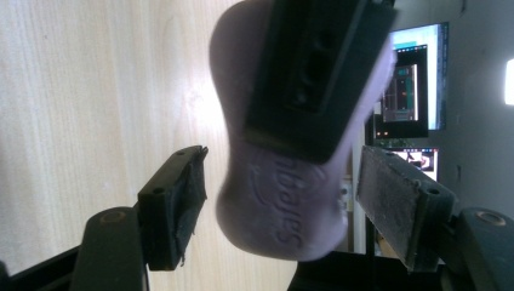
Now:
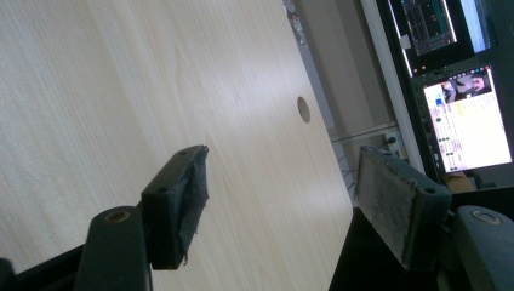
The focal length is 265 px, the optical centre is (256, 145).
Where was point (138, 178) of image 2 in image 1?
hidden
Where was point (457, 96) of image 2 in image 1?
hidden
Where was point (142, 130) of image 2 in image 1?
[128, 188]
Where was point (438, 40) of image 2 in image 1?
[403, 114]
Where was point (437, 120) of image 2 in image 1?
hidden
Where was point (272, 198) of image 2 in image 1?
[231, 257]
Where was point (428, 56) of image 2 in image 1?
[392, 125]
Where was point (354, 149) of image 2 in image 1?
hidden
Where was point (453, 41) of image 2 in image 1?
[415, 119]
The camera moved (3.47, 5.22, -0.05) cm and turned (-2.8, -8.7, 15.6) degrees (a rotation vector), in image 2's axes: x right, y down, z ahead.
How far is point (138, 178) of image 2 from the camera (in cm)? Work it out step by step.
Match in image 1: hidden, so can't triangulate
Estimated depth: about 18.8 cm
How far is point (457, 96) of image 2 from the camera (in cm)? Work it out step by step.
Match in image 1: hidden, so can't triangulate
Estimated depth: about 154.8 cm
